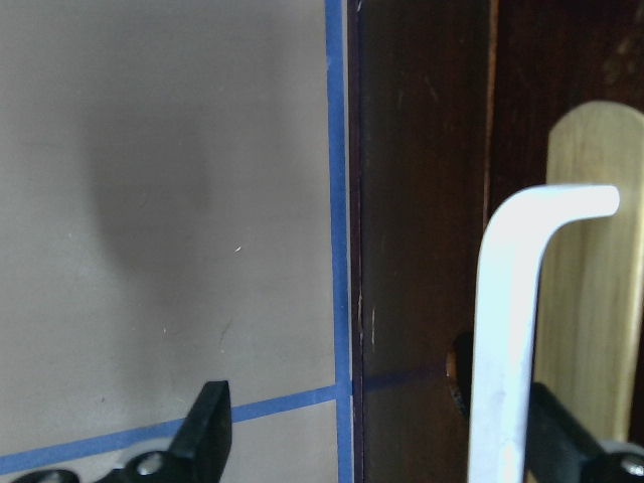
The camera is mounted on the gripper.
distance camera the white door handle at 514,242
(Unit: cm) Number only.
11.1
